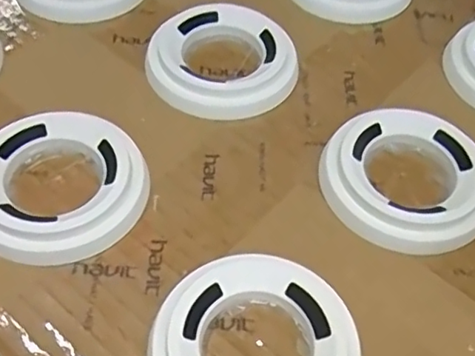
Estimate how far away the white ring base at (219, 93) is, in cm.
28.2
